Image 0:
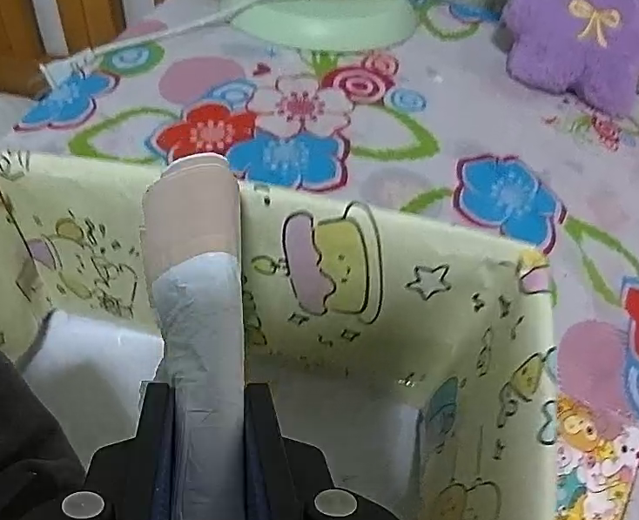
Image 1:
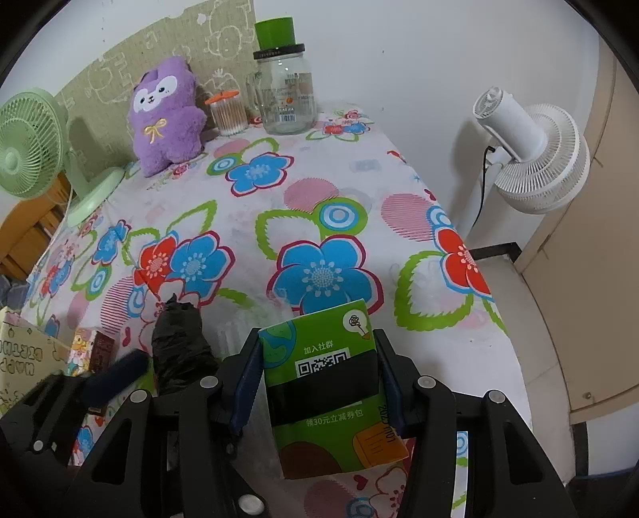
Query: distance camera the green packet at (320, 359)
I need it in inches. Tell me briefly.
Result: Around 3.8 inches.
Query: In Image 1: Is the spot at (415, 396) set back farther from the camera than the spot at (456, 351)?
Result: no
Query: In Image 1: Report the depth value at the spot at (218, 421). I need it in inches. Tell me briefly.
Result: Depth: 2.5 inches.
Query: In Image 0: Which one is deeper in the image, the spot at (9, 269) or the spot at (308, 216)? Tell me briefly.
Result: Farther: the spot at (9, 269)
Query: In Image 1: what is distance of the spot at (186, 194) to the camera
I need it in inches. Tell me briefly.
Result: Roughly 10.7 inches.
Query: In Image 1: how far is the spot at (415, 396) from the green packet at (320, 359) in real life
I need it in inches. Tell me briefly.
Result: Best guess: 1.7 inches.
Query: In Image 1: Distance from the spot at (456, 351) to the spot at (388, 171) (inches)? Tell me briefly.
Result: It comes to 8.0 inches.
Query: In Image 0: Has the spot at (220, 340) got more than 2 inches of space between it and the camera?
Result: yes
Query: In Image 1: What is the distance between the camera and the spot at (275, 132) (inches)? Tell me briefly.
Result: 13.1 inches.
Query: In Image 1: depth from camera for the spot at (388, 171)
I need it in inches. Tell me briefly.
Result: About 10.0 inches.
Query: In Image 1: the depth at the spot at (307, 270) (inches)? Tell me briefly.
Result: It's 7.3 inches away.
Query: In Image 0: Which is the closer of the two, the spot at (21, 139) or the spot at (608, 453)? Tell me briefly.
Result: Going with the spot at (608, 453).
